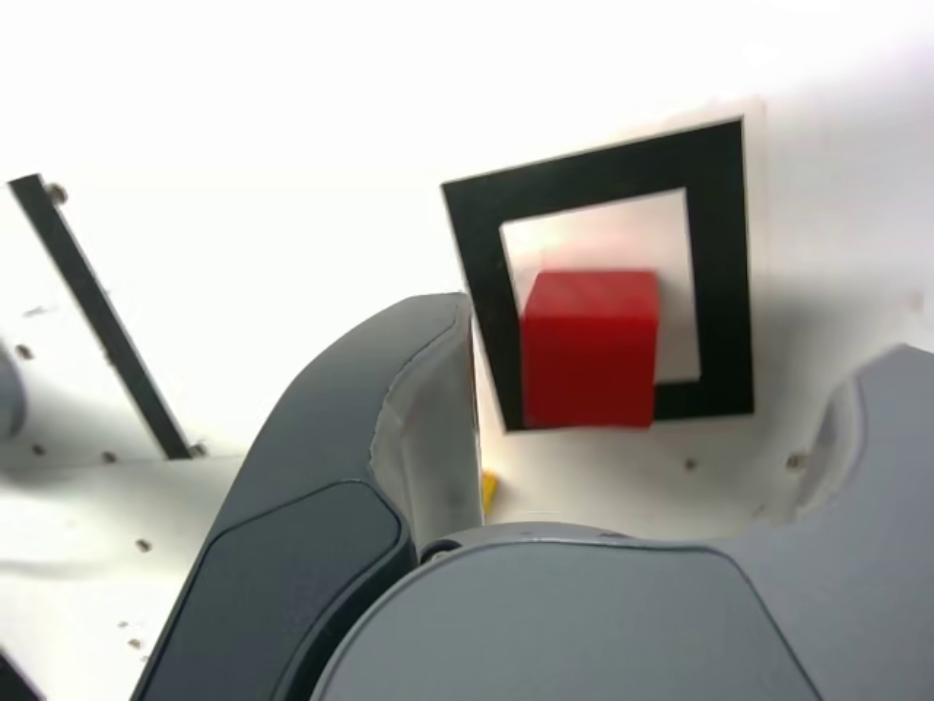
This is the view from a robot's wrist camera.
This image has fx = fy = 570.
width of the red cube? Tell me briefly. -> It's about 3.9 cm across.
I need the actual distance from the straight black strip seen at <31, 193> to the red cube seen at <588, 322>, not the on-screen one. Tell me briefly. -> Around 24.4 cm.
